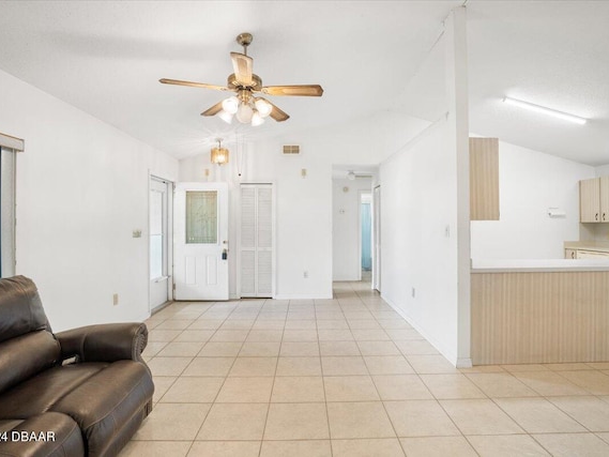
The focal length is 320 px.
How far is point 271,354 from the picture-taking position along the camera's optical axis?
10.4 ft

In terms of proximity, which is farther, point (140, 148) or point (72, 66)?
point (140, 148)

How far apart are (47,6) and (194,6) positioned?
84 cm

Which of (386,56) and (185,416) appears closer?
(185,416)

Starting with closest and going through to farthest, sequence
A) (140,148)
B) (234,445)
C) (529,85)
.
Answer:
(234,445) → (529,85) → (140,148)

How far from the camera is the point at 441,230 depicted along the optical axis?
10.4 feet

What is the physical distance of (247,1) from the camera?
226 cm

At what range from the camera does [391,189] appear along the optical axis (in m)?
5.02

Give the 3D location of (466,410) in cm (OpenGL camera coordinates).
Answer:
(111, -125, -217)

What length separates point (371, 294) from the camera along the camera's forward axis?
589 centimetres

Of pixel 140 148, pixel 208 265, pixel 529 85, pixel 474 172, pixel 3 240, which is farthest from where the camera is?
pixel 208 265

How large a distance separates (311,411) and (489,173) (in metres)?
2.51

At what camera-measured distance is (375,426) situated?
2.01m

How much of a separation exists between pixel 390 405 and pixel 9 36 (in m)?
3.51

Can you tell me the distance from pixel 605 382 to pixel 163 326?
447 cm

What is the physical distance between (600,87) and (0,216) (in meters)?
5.69

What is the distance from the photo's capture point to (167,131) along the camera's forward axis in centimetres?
423

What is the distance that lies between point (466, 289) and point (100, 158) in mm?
3913

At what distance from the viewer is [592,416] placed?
6.75ft

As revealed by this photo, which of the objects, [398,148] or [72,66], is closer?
[72,66]

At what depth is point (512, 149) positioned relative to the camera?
18.2 ft

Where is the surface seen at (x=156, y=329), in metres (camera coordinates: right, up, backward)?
(-1.83, -1.25, -4.00)

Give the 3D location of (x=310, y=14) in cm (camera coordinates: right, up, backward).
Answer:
(5, 170, -253)
